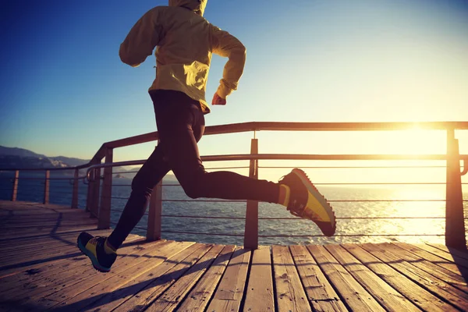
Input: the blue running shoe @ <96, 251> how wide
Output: 12 cm
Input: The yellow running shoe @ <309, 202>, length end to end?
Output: 33 cm
